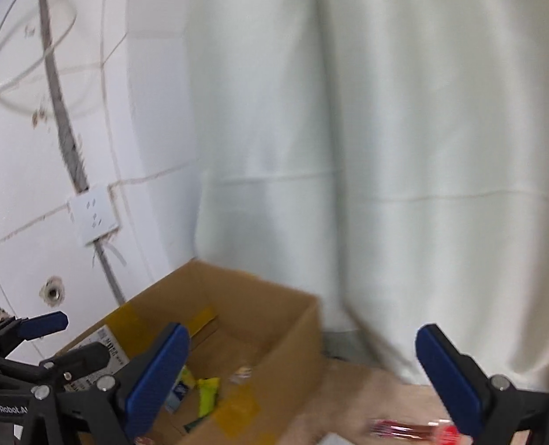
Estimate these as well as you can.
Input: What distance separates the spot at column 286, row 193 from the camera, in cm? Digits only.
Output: 27.0
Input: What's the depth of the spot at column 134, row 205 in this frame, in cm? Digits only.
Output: 43.2
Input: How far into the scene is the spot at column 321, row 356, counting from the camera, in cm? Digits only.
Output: 31.6
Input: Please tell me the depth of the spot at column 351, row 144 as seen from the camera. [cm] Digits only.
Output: 20.9
